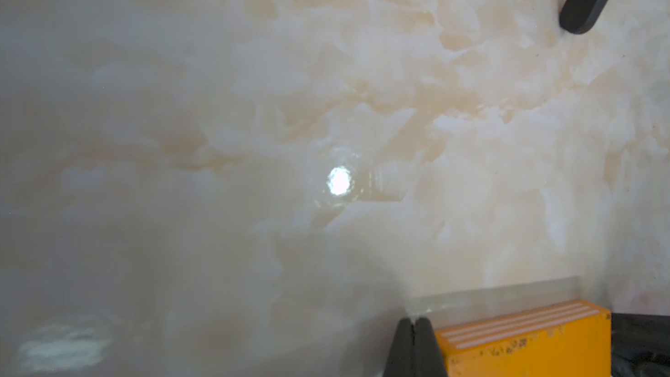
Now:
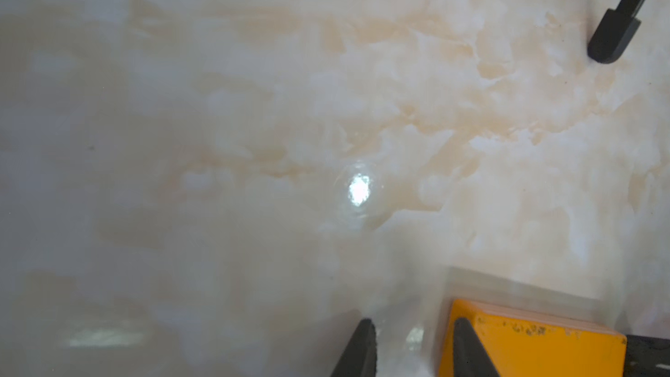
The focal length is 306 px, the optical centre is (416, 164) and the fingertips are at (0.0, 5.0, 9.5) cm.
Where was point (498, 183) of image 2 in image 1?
[467, 166]
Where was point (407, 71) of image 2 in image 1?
[356, 41]
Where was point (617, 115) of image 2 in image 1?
[591, 90]
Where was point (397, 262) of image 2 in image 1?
[354, 261]
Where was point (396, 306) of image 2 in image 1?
[355, 312]
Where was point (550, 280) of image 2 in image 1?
[527, 268]
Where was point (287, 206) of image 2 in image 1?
[210, 205]
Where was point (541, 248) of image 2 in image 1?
[516, 233]
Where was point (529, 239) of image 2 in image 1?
[504, 224]
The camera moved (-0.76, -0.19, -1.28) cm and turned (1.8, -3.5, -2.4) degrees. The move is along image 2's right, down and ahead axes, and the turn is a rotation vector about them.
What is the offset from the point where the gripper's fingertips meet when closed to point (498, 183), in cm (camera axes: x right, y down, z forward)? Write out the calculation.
Match in image 1: (467, 166)
Lens distortion: small
With the camera's turn undone = (467, 166) rotated by (-1.8, 3.5, 2.4) degrees = (486, 178)
Parallax in x = 486 - 498 = -12 px
Pixels from centre = 486 - 416 = 70 px
Depth = (focal length · move right - pixels from centre · move ahead) / parallax = (306 · (-0.76) - 70 · (-1.28)) / (-12) = (-232.56 - (-89.6)) / (-12) = -142.96 / (-12) = 11.9 cm
Right of the camera = (x - centre x) · depth / focal length = (498 - 416) · 11.9 / 306 = 3.2 cm
Down from the camera = (y - centre y) · depth / focal length = (183 - 164) · 11.9 / 306 = 0.7 cm
From the fingertips = (right, down, depth) - fingertips = (3.2, 0.7, 11.9) - (0.0, 5.0, 9.5) = (3.2, -4.3, 2.4) cm
Between the fingers? no
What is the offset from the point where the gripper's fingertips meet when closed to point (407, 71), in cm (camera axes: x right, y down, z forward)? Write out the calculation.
Match in image 1: (356, 41)
Lens distortion: small
With the camera's turn undone = (356, 41) rotated by (-1.8, 3.5, 2.4) degrees = (381, 51)
Parallax in x = 381 - 407 = -26 px
Pixels from centre = 381 - 416 = -35 px
Depth = (focal length · move right - pixels from centre · move ahead) / parallax = (306 · (-0.76) - (-35) · (-1.28)) / (-26) = (-232.56 - 44.8) / (-26) = -277.36 / (-26) = 10.7 cm
Right of the camera ≈ -0.3 cm
Down from the camera ≈ -3.0 cm
From the fingertips = (right, down, depth) - fingertips = (-0.3, -3.0, 10.7) - (0.0, 5.0, 9.5) = (-0.3, -8.0, 1.2) cm
Between the fingers? no
